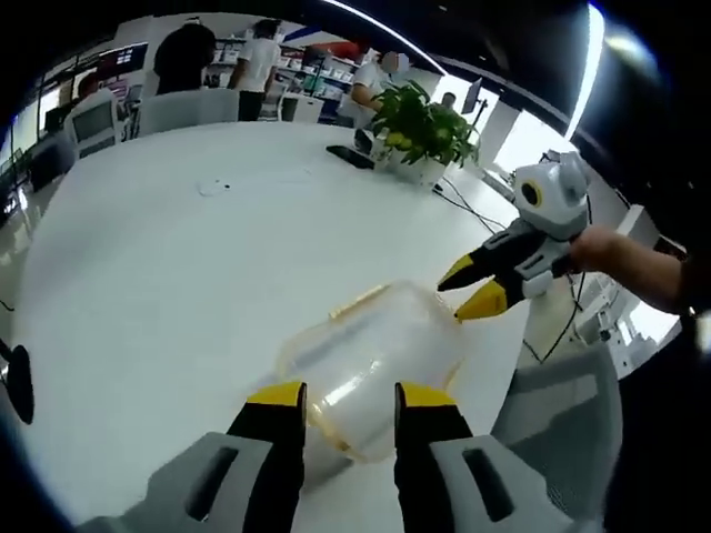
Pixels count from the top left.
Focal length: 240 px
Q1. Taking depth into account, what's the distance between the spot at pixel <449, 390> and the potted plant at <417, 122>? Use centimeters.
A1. About 68.5 cm, straight-line.

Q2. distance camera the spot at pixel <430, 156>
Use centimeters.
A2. About 64.8 cm from the camera.

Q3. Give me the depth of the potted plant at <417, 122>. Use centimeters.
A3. The depth is 57.7 cm.

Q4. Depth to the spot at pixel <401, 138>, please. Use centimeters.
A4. The camera is 58.4 cm from the spot at pixel <401, 138>.

